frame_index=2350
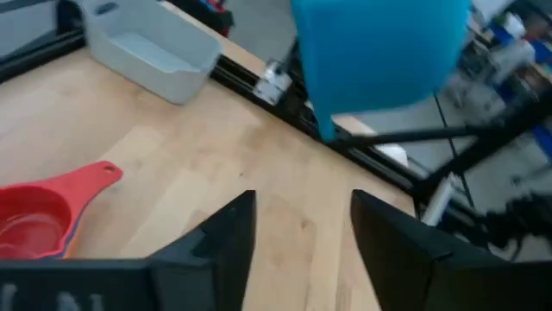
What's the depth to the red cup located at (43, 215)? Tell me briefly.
Roughly 10.8in from the viewpoint.

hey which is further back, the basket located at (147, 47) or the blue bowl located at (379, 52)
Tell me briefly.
The basket sits farther back.

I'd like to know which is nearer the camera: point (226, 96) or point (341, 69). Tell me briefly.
Point (341, 69) is closest.

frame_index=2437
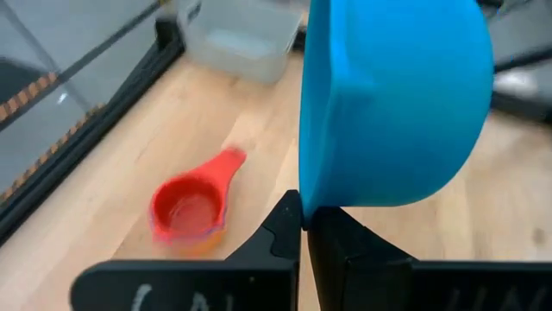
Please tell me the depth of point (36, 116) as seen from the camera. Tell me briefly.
I'd estimate 56.6in.

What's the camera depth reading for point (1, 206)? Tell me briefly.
12.2in or so.

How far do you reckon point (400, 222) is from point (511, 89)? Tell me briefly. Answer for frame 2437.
Estimated: 17.0in.

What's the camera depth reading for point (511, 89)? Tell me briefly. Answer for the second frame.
I'd estimate 22.3in.

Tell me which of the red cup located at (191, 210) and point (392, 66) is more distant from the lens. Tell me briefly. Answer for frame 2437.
The red cup located at (191, 210), it's more distant.

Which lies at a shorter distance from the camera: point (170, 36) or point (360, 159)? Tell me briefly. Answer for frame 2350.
It looks like point (170, 36) is nearer.

